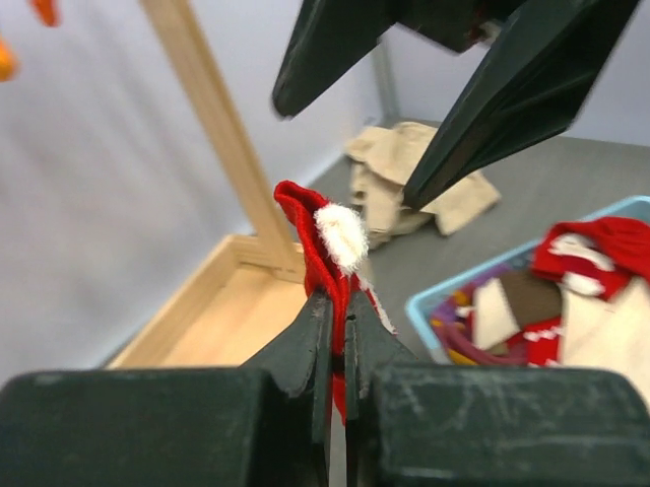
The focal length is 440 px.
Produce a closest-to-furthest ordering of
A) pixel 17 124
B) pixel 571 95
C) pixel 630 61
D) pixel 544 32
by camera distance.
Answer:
pixel 544 32 → pixel 571 95 → pixel 17 124 → pixel 630 61

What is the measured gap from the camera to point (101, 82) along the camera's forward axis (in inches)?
21.69

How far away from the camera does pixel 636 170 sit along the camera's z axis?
60.6cm

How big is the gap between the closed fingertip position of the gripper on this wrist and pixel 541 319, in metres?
0.282

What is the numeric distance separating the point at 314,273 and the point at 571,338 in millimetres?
295

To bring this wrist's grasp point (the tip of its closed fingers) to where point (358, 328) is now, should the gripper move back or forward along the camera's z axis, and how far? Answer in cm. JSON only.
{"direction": "back", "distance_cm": 4.5}

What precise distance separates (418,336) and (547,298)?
165 millimetres

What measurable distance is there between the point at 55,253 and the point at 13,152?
0.423ft

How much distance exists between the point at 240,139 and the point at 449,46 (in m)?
0.322

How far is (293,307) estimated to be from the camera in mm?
586

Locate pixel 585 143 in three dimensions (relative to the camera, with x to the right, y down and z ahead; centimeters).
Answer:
(42.2, -16.2, 68.7)

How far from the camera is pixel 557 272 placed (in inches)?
14.67

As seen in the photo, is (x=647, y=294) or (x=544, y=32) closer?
(x=544, y=32)

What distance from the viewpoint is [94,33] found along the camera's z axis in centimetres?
53.2

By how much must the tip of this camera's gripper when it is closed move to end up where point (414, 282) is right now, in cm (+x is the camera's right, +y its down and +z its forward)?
(11.3, 3.2, 41.6)

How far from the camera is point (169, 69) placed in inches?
23.90

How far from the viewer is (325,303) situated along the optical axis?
12.4 centimetres

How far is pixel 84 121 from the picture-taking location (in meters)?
0.550

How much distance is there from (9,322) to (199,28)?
0.422 metres

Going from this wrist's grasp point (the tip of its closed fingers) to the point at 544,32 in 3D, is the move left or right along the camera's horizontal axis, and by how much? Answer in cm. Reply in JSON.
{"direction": "right", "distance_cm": 5.8}

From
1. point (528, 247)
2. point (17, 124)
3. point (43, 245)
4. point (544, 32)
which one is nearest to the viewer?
point (544, 32)

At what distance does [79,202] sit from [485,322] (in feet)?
1.665

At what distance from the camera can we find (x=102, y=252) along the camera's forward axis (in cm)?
60.7

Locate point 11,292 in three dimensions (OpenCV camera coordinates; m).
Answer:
(-0.378, 0.060, 0.542)

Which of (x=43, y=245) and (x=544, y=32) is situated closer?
(x=544, y=32)

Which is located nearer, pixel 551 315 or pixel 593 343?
pixel 593 343

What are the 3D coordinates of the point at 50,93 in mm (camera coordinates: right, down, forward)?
(-316, -173, 517)
